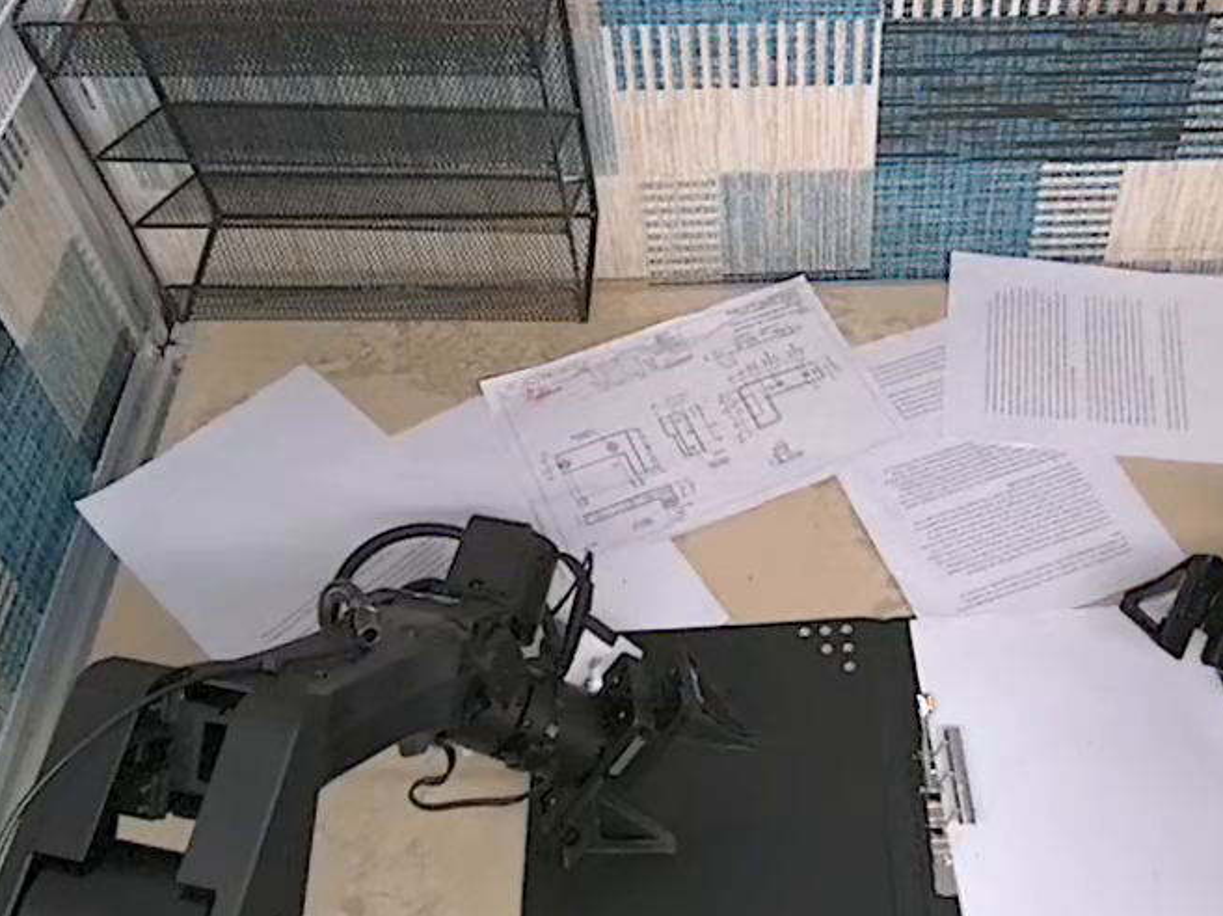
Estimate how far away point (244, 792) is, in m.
0.500
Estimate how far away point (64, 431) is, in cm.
113.7
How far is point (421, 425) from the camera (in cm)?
114.9
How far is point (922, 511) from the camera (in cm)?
108.3
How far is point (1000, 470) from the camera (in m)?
1.109
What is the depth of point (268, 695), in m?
0.522
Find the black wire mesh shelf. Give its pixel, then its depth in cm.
(302, 110), 112.8 cm
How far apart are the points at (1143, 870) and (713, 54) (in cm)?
66.7
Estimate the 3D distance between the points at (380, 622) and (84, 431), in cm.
63.1
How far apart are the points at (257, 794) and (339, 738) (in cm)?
8.6
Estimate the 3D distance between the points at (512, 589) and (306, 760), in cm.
29.7
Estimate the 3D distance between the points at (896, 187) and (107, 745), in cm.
83.8
